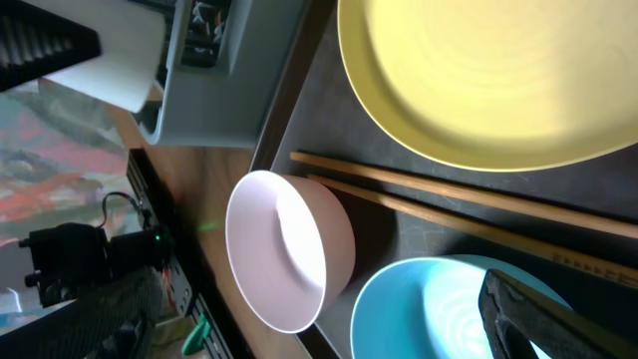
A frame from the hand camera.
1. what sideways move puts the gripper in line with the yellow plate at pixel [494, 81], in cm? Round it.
right: 9 centimetres
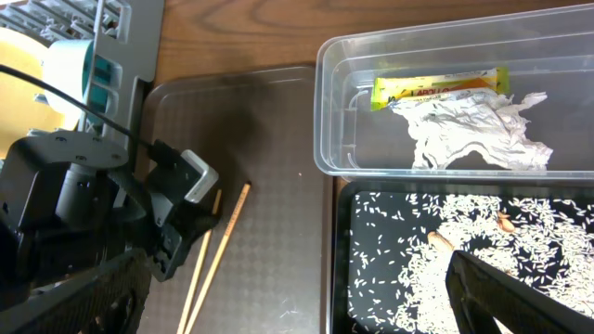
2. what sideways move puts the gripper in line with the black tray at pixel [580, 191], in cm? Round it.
right: 28 centimetres
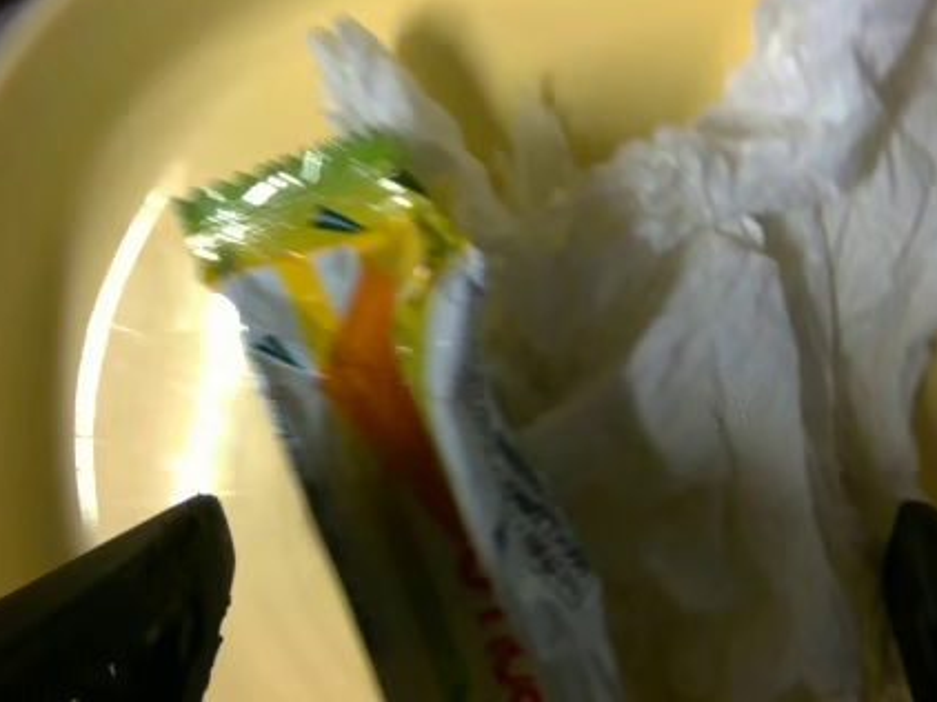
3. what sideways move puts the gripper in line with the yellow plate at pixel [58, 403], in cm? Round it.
left: 8 centimetres
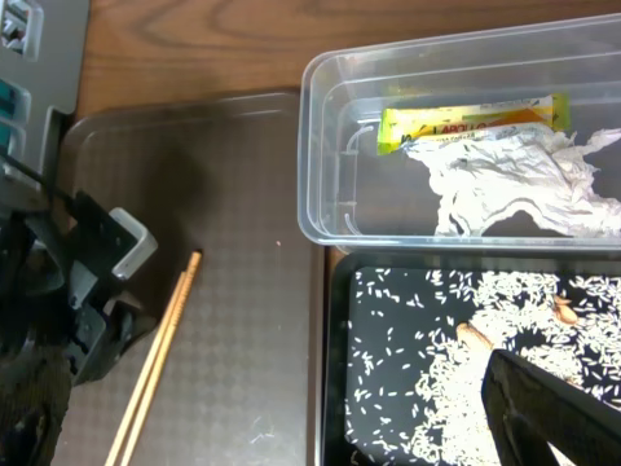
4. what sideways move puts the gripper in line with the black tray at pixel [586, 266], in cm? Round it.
right: 23 centimetres
